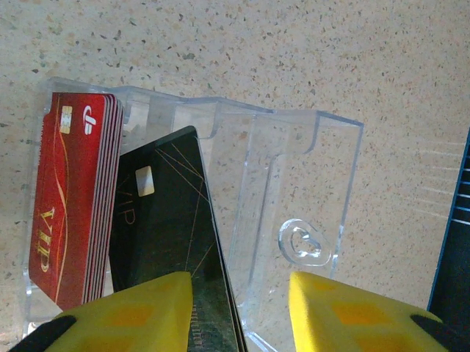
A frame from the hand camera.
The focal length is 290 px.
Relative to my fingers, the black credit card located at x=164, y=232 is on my left.
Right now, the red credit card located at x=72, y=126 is 8.7cm from the gripper tips.
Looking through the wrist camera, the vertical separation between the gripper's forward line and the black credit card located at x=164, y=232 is 0.7cm up.
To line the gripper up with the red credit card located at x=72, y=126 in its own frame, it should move 6.5cm left and 4.2cm up.
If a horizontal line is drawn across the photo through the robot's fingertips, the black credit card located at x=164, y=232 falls above it.
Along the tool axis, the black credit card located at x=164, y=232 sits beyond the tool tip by 1.8cm.
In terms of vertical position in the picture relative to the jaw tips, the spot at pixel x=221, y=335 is further down.
